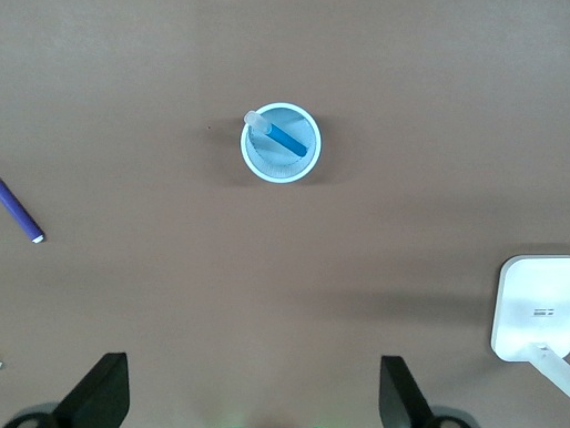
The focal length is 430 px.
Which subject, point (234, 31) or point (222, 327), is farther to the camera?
point (222, 327)

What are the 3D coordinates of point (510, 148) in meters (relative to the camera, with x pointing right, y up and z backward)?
(0.308, 0.090, -0.581)

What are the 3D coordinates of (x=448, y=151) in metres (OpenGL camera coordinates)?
(0.223, 0.086, -0.582)

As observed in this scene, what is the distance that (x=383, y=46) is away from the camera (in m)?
0.545

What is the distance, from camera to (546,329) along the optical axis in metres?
0.635

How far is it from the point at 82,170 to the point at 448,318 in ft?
1.884

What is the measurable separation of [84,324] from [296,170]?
0.410 meters

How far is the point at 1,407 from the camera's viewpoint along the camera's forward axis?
69.3cm

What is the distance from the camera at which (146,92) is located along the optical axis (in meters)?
0.561

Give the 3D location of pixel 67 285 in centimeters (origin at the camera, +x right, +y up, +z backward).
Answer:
(-32.3, -10.6, -63.5)

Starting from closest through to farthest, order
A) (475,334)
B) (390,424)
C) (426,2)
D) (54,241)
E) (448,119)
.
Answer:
(390,424) → (426,2) → (448,119) → (54,241) → (475,334)

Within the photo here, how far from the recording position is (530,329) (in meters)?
0.635

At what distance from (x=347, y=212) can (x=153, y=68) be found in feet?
1.060

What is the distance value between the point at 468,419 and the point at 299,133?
1.778 feet

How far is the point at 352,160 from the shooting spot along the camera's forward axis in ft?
1.921

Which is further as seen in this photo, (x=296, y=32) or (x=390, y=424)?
(x=296, y=32)

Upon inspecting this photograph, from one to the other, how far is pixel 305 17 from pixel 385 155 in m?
0.207

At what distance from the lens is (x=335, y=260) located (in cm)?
62.4

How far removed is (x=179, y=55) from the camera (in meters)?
0.549

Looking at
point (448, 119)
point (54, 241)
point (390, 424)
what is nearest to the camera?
point (390, 424)

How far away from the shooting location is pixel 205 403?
0.690m

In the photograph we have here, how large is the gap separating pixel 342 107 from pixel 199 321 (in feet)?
1.234

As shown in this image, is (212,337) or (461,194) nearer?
(461,194)
